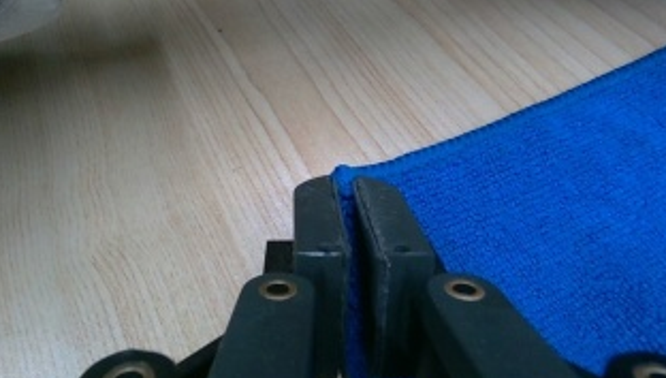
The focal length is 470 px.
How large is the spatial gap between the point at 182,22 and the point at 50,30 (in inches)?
2.12

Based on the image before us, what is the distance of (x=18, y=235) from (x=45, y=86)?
6.1 cm

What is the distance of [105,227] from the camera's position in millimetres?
133

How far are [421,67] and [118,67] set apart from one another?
0.111 m

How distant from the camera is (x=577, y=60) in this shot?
0.550 feet

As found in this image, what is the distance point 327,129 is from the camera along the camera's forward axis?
15.2cm

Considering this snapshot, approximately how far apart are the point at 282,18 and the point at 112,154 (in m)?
0.083

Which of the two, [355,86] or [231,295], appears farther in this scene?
[355,86]

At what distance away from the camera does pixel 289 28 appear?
6.97 inches

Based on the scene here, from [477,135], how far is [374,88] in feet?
0.160

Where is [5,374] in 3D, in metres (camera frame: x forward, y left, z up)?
(0.111, 0.083, -0.047)

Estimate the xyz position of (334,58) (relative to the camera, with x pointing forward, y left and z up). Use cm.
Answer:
(16.8, 0.0, 4.7)

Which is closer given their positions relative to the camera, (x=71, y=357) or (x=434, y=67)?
(x=71, y=357)

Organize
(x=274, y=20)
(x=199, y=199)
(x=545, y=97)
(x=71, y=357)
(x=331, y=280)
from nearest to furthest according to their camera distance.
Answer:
(x=331, y=280) → (x=71, y=357) → (x=199, y=199) → (x=545, y=97) → (x=274, y=20)

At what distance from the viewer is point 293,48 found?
17.1cm

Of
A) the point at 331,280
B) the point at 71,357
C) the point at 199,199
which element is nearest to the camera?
the point at 331,280

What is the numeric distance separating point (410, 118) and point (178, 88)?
3.21 inches

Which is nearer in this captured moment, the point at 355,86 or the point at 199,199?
the point at 199,199

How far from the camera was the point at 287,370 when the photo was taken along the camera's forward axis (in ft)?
0.175

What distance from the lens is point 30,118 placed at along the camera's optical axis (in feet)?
0.505

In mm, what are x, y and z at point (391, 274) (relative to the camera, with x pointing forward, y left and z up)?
(74, -9, -13)

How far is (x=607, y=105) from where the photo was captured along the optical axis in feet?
0.410

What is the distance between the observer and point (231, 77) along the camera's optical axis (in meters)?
0.163
